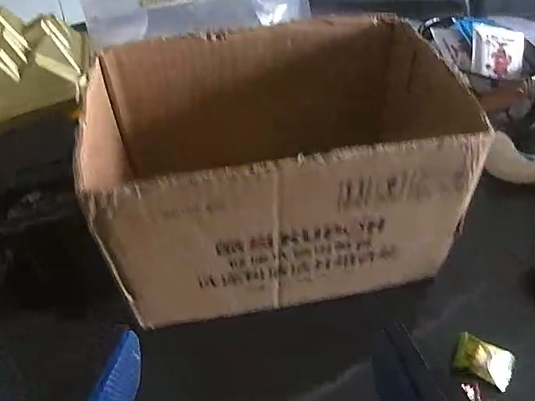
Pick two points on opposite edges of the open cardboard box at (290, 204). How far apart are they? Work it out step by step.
Real span ≈ 20.7 cm
Edge pixels: (263, 26), (306, 303)
Span in pixels = √((306 − 263)² + (303 − 26)²) = 280 px
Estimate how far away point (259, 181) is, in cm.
24.3
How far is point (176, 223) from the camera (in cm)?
25.8
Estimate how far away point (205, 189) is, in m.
0.241
